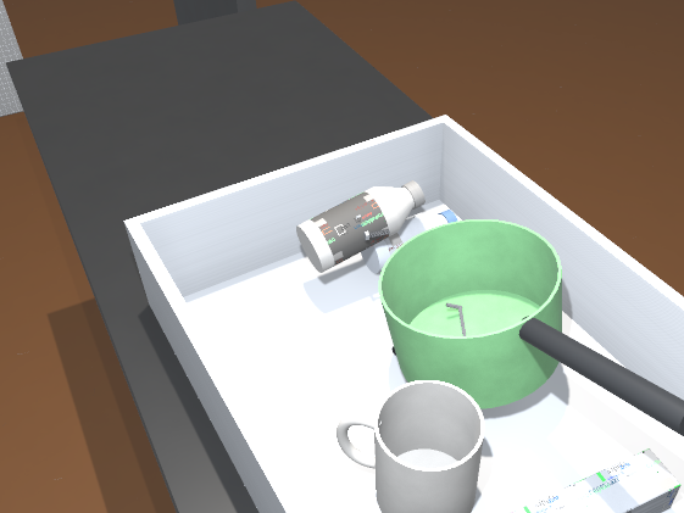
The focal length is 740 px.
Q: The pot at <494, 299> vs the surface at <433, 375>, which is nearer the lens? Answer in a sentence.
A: The surface at <433, 375> is closest.
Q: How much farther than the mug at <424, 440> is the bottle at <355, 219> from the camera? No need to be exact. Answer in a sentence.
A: Depth difference is 121 millimeters.
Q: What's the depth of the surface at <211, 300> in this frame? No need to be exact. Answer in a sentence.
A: The camera is 849 millimeters from the surface at <211, 300>.
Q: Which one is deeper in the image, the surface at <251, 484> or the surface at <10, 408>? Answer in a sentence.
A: The surface at <10, 408> is further away.
